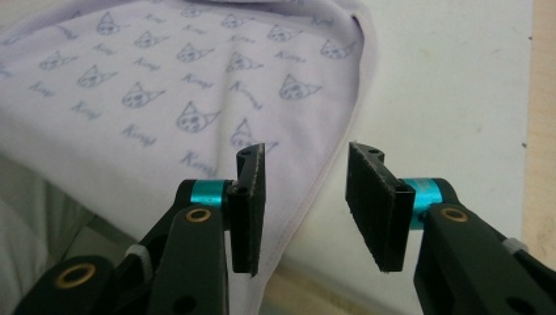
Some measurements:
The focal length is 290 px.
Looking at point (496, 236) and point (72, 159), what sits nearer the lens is point (496, 236).
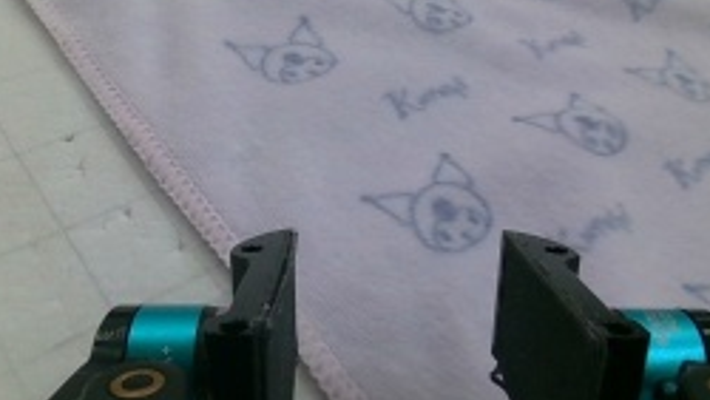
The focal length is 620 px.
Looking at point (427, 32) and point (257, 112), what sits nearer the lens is point (257, 112).
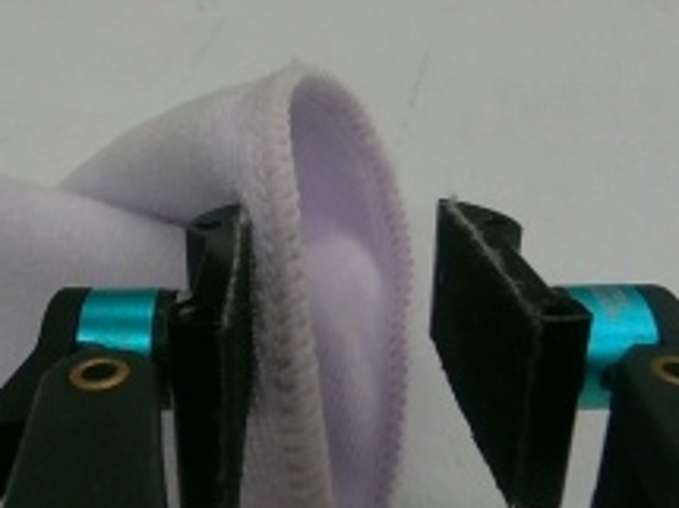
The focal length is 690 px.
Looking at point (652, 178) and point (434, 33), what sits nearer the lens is point (652, 178).
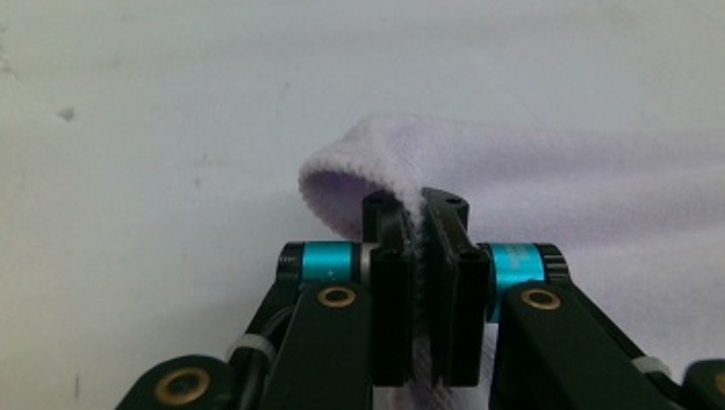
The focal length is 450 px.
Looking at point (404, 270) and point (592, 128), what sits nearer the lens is point (404, 270).
